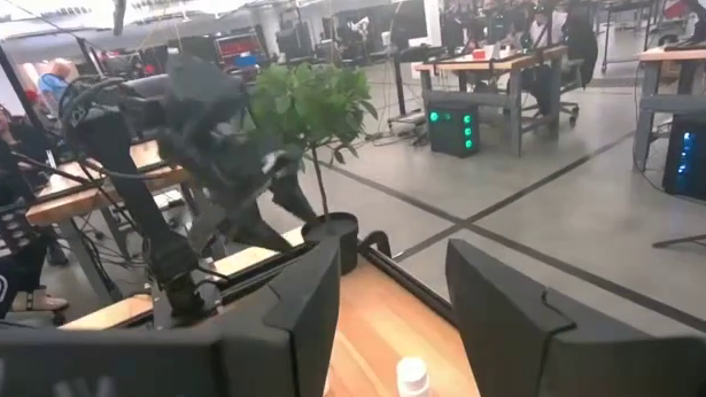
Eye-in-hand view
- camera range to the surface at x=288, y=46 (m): 4.1
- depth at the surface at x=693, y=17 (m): 2.5
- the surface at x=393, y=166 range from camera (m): 3.9
